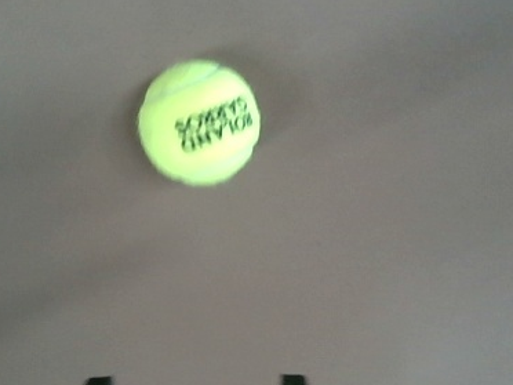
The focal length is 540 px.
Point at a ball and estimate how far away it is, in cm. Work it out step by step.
Pixel: (197, 113)
Opposite edges: (199, 61), (199, 185)
Apparent size = 185 - 61 = 124 px
Real size ≈ 6.9 cm
Distance from the camera = focal length × real size / apparent size = 540 × 6.9 / 124 = 30.0 cm
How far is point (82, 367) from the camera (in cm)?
38.5
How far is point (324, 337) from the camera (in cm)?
41.6
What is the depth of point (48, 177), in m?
0.326
